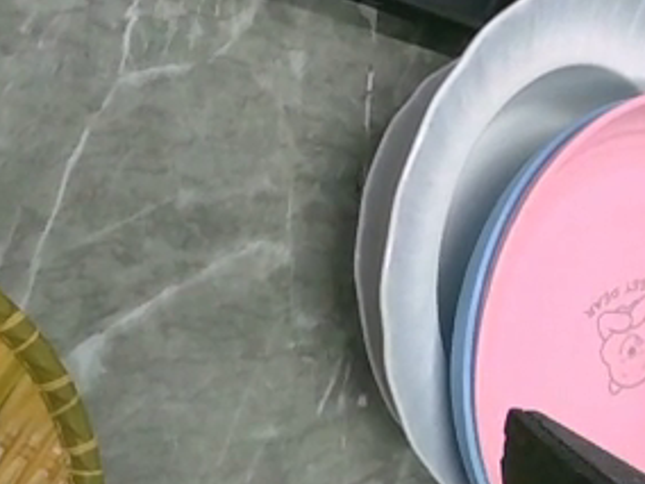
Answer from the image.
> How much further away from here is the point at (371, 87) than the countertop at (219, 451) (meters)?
Approximately 0.060 m
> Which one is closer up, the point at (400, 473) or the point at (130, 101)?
The point at (130, 101)
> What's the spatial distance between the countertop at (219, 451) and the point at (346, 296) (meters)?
Approximately 0.082 m
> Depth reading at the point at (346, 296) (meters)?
Approximately 0.356 m
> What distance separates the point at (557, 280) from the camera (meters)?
Approximately 0.340 m
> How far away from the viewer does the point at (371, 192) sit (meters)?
Approximately 0.310 m
